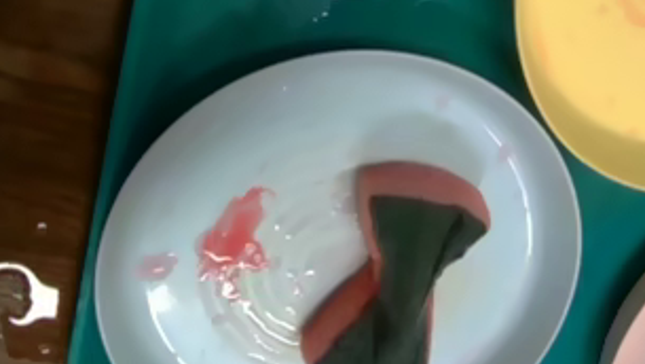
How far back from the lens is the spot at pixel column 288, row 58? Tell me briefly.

It's 0.241m away.

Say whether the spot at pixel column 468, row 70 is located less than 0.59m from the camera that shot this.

yep

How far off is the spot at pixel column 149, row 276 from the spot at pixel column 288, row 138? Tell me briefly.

It's about 0.076m.

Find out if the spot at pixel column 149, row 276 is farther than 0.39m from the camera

nope

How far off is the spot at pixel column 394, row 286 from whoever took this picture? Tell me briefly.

Approximately 0.252m.

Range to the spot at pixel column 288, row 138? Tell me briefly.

Estimated at 0.250m.

